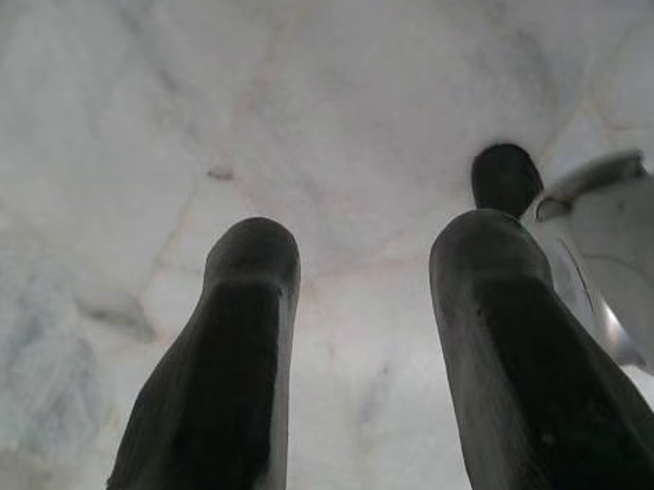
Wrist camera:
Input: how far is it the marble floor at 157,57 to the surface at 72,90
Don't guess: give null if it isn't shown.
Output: 11.4 centimetres
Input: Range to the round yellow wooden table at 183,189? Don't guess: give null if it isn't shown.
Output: null
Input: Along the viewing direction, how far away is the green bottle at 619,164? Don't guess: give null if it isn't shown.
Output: null
